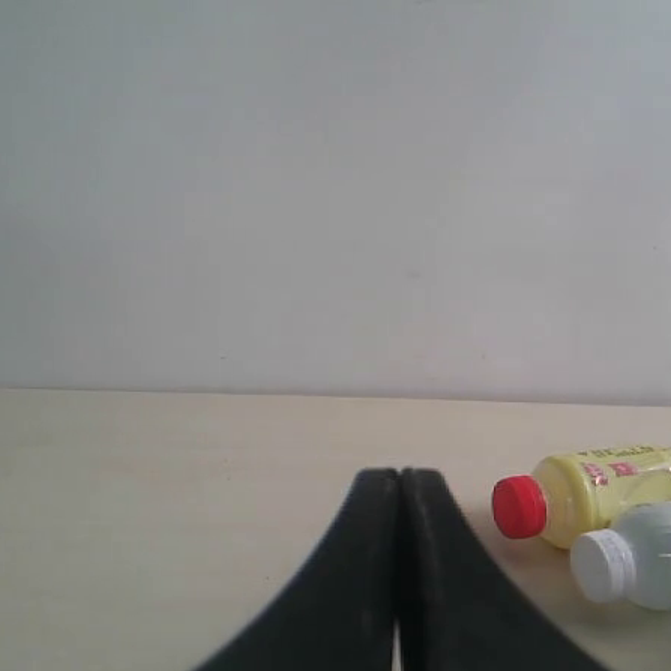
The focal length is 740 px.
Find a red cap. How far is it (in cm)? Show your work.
Position in the image: (518, 503)
Endpoints: (520, 476), (520, 538)
Size in pixels = 538 − 476 = 62 px
True size ≈ 4.0 cm
Depth = focal length × true size ÷ size in pixels = 740 × 4.0 ÷ 62 = 47.7 cm
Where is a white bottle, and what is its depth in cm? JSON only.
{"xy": [665, 556], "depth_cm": 43.6}
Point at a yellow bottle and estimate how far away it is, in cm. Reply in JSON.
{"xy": [572, 496], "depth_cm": 48.9}
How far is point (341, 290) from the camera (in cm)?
68.9
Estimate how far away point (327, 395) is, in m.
0.725
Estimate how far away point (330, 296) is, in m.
0.690
